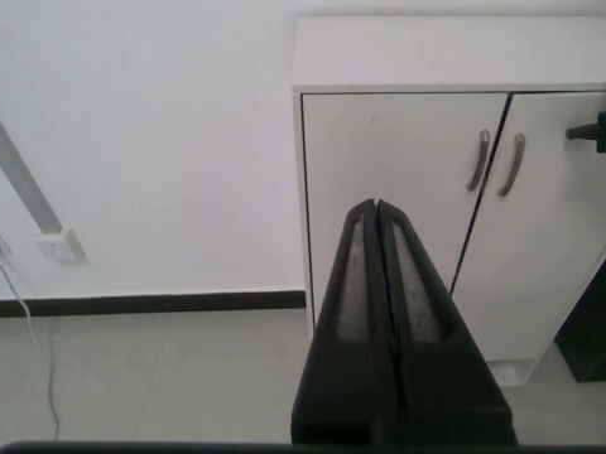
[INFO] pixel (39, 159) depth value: 95.3 cm.
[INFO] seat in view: No.
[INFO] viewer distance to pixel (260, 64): 79.7 cm.
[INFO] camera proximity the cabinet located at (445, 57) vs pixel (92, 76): The cabinet located at (445, 57).
